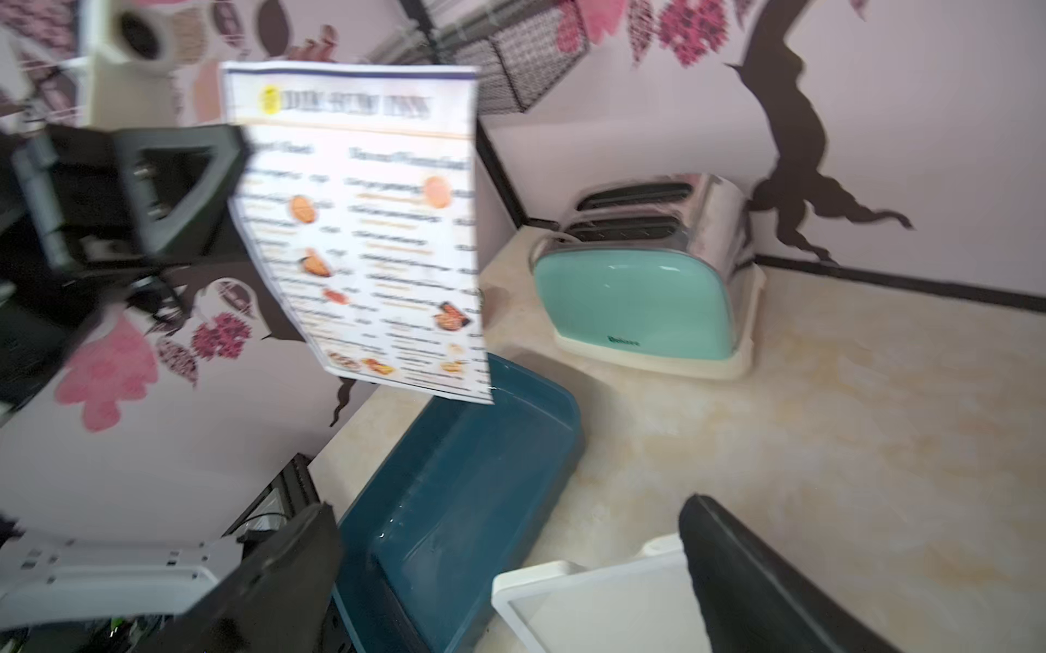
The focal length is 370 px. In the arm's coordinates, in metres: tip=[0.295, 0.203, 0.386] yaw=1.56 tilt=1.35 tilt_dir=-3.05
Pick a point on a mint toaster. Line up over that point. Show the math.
Mint toaster: at (640, 293)
Going straight down, the gripper lands: below the image
Gap right in the image ≈ 0.069 m
Gap up in the image ≈ 0.301 m
Image right, in the arm's axes = (cos(yaw), sin(yaw)) = (cos(1.56), sin(1.56)) = (0.011, 1.000)
Image up, in the arm's axes = (-sin(yaw), cos(yaw)) = (-1.000, 0.011)
Move = gap right · image right + gap up · image up = 0.069 · (0.011, 1.000) + 0.301 · (-1.000, 0.011) = (-0.300, 0.072) m
New position = tip + move = (0.295, 0.203) + (-0.300, 0.072) = (-0.005, 0.275) m
Length of the move = √((-0.300)² + 0.072²) = 0.309 m
Lined up before the move (within 0.02 m)? 0.309 ≥ 0.02, so no
